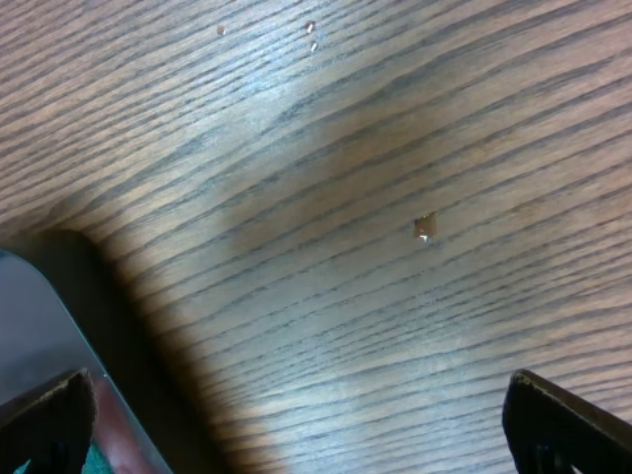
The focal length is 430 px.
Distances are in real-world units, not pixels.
- Euclidean distance the spot at (370, 282) to the spot at (92, 445): 16 cm.
- depth reading for the spot at (595, 69): 16 cm.
- the spot at (619, 411) distance from the spot at (237, 416): 18 cm.
- the spot at (370, 282) depth estimate: 18 cm.
